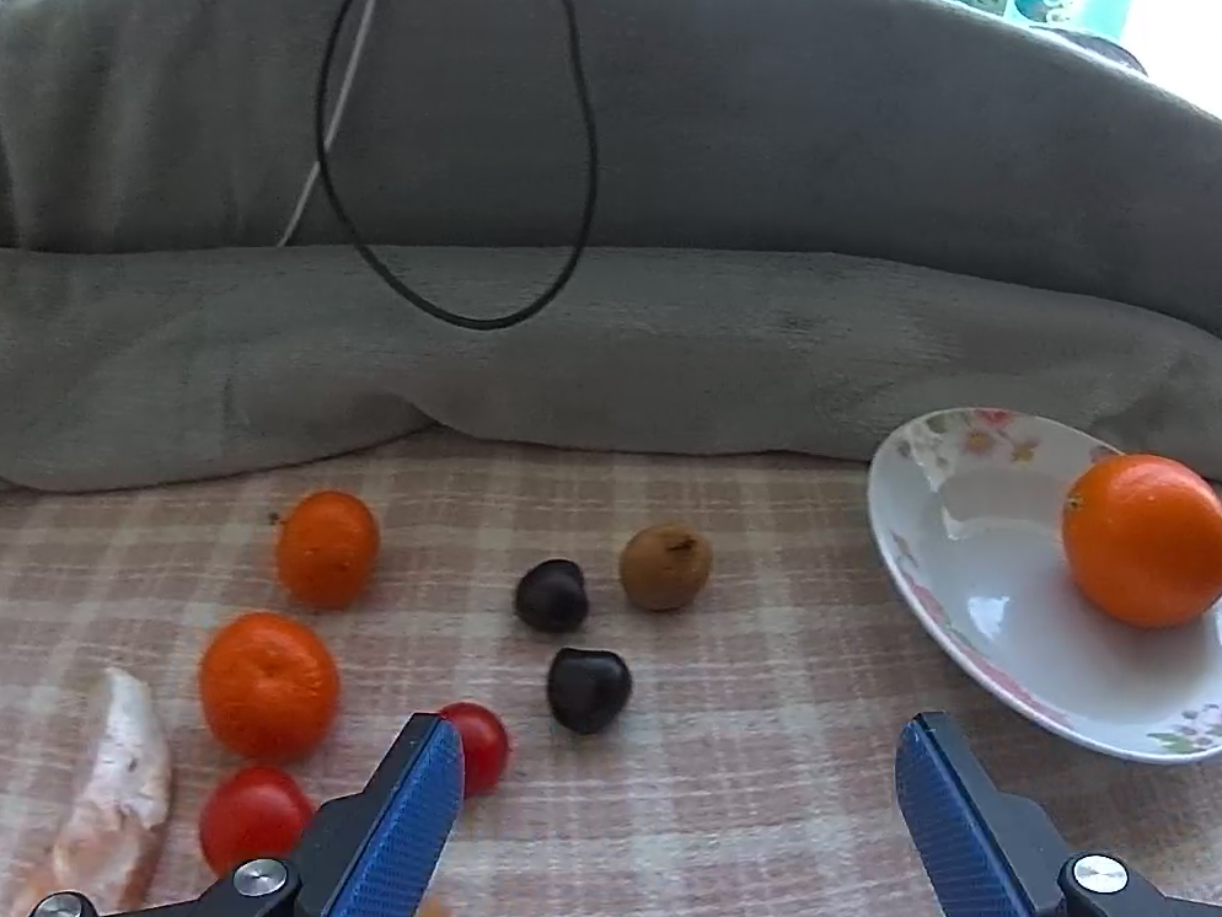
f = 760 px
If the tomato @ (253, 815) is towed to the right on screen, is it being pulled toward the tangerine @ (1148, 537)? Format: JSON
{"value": "yes"}
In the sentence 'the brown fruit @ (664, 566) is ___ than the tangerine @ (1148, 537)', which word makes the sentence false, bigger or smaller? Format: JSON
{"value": "bigger"}
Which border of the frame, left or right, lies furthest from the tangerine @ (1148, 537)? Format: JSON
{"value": "left"}
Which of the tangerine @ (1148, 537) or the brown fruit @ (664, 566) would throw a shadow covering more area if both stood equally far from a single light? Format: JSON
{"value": "the tangerine"}
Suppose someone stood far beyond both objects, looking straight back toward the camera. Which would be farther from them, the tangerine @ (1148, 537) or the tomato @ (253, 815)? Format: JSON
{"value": "the tomato"}
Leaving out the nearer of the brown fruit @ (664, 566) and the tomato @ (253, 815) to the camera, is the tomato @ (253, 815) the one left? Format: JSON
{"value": "no"}
